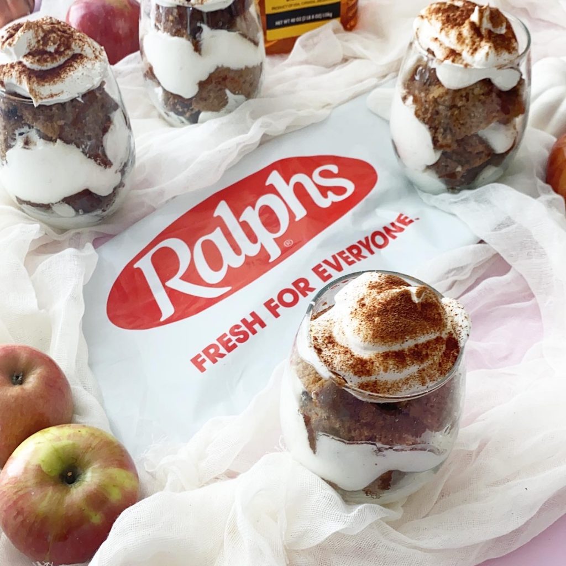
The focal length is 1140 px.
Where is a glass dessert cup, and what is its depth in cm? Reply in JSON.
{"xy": [367, 421], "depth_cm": 55.6}
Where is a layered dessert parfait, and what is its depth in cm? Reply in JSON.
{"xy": [376, 385], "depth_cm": 54.5}
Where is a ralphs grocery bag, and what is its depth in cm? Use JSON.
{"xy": [247, 273], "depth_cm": 73.1}
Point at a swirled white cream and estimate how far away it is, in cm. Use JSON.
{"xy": [385, 335], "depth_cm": 54.8}
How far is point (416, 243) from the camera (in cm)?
74.1
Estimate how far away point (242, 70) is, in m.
0.80
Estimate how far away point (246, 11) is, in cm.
77.3
